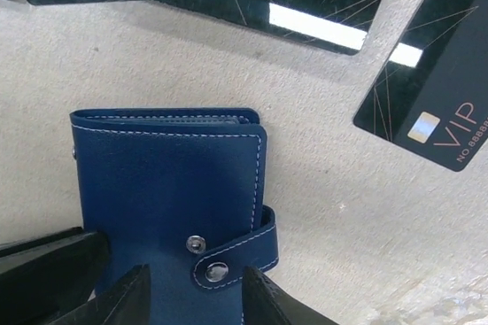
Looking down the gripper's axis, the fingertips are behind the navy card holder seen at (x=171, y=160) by 0.03 metres.
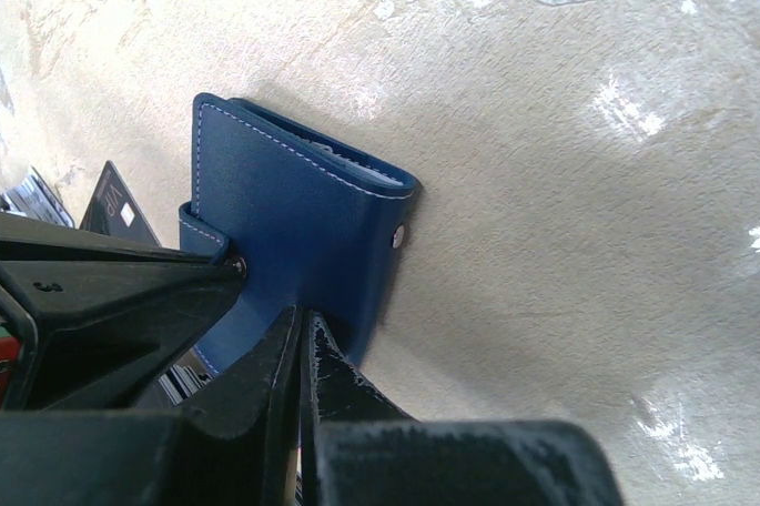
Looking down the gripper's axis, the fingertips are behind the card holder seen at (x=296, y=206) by 0.02 metres.
